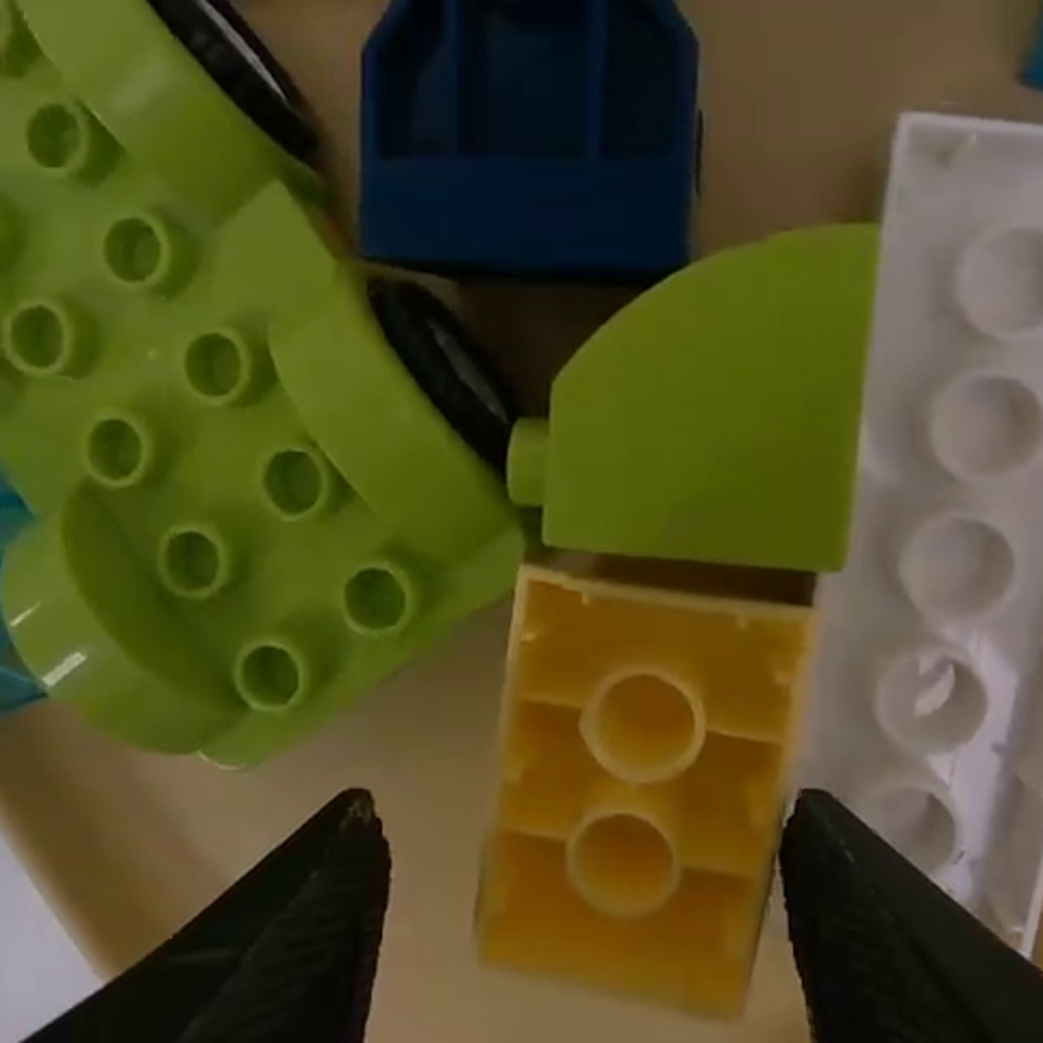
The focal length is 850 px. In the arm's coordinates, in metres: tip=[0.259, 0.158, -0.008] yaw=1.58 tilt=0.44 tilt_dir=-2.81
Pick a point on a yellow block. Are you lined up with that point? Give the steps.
Yellow block: pixel (646, 794)
Going straight down, the gripper lands at: (581, 837)
Offset right in the picture: about 0.008 m
Offset up in the picture: about 0.010 m
Picture right, in the arm's axes = (cos(yaw), sin(yaw)) = (cos(1.58), sin(1.58)) = (-0.009, 1.000)
Picture up, in the arm's axes = (-sin(yaw), cos(yaw)) = (-1.000, -0.009)
Move = offset right * picture right + offset up * picture up = 0.008 * (-0.009, 1.000) + 0.010 * (-1.000, -0.009) = (-0.010, 0.008) m
New position = tip + move = (0.259, 0.158) + (-0.010, 0.008) = (0.249, 0.166) m
Distance to move = sqrt((-0.010)^2 + 0.008^2) = 0.013 m
Lined up (within 0.02 m)? 0.013 < 0.02, so yes
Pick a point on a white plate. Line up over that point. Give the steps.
White plate: pixel (996, 524)
Going straight down, the gripper lands at: (581, 837)
Offset right in the picture: about 0.046 m
Offset up in the picture: about 0.035 m
Picture right, in the arm's axes = (cos(yaw), sin(yaw)) = (cos(1.58), sin(1.58)) = (-0.009, 1.000)
Picture up, in the arm's axes = (-sin(yaw), cos(yaw)) = (-1.000, -0.009)
Move = offset right * picture right + offset up * picture up = 0.046 * (-0.009, 1.000) + 0.035 * (-1.000, -0.009) = (-0.035, 0.046) m
New position = tip + move = (0.259, 0.158) + (-0.035, 0.046) = (0.224, 0.204) m
Distance to move = sqrt((-0.035)^2 + 0.046^2) = 0.058 m
Already lined up (within 0.02 m)? 0.058 >= 0.02, so no
